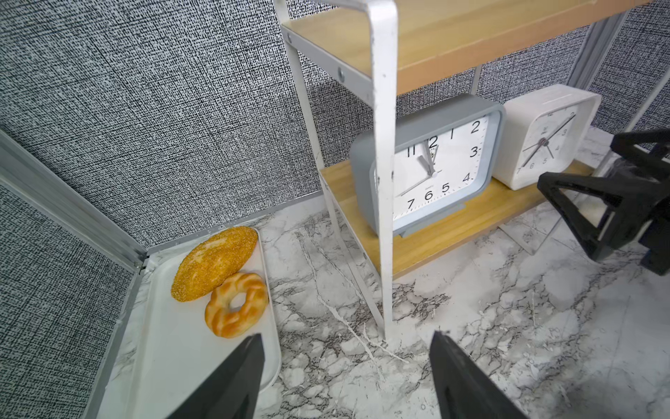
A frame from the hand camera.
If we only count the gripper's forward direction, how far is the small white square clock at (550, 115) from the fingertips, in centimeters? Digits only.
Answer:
17.6
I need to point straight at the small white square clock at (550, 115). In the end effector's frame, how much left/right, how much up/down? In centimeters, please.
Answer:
right: 19.8, up: 6.5
